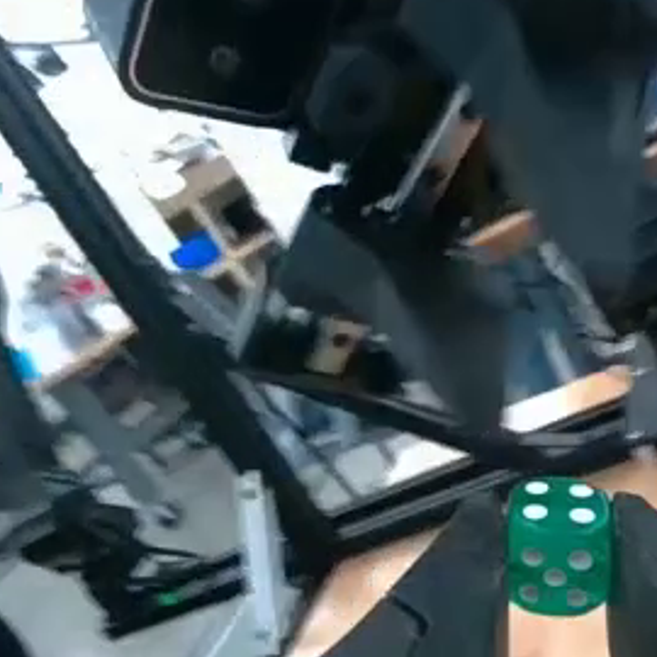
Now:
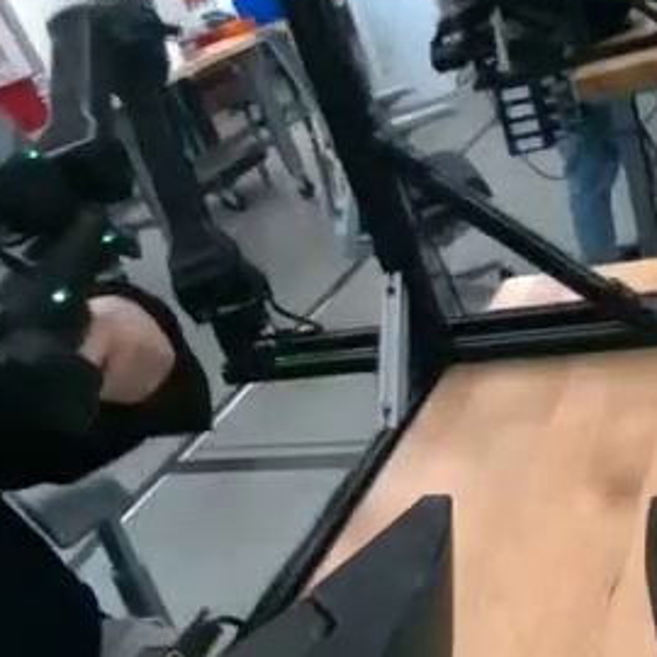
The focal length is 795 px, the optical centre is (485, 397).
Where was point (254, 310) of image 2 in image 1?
[124, 551]
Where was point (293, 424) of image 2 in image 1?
hidden
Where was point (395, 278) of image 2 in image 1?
[253, 478]
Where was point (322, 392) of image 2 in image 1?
hidden
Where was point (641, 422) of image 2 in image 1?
hidden
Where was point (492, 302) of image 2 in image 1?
[384, 480]
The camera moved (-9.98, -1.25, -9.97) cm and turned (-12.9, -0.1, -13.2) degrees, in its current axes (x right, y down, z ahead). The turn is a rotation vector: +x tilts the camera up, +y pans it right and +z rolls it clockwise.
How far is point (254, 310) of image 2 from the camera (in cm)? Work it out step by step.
Same point in image 1: (124, 551)
Lens distortion: small
Without the rotation = (124, 551) rotated by (12.9, 0.1, 13.2) degrees = (123, 286)
Parallax in x = 123 − 254 = -131 px
Pixels from centre = 123 − 485 = -362 px
Depth = (focal length × move right − pixels from centre × move ahead) / parallax = (795 × (-9.98) − (-362) × (-9.97)) / (-131) = (-7934.1 − 3609.14) / (-131) = -11543.24 / (-131) = 88.1 cm
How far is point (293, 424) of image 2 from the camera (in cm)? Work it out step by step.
Same point in image 1: hidden, so can't triangulate
Depth ≈ 264.1 cm
